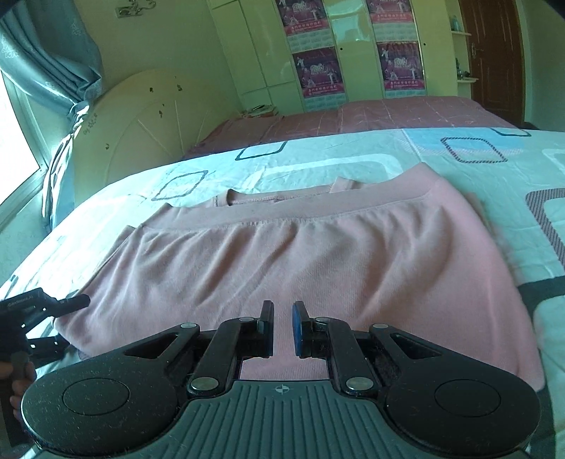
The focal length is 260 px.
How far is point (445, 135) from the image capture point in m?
0.396

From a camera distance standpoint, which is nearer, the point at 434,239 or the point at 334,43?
the point at 434,239

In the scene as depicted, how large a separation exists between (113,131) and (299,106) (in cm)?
174.8

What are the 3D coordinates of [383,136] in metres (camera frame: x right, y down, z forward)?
(0.183, -0.200, 0.437)

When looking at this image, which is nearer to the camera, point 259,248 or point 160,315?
point 160,315

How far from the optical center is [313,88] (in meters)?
2.074

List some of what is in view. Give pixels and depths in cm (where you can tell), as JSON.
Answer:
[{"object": "patterned sheet", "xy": [441, 152], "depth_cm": 35.2}, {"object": "curtain", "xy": [46, 60]}, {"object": "headboard", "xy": [141, 127], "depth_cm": 112.8}]

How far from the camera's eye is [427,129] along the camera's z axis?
16.96 inches

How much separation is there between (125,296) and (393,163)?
40.1 centimetres

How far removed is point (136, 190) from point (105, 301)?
1.257ft

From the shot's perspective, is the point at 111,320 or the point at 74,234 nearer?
the point at 111,320

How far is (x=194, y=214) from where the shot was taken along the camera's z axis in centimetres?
37.6

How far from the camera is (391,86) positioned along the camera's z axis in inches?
74.41

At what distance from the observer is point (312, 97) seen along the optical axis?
2133 millimetres

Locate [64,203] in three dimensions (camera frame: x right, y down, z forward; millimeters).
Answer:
(-852, -159, 745)

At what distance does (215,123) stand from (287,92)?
80.2 centimetres

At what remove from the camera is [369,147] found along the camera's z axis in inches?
16.36

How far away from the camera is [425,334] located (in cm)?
16.6
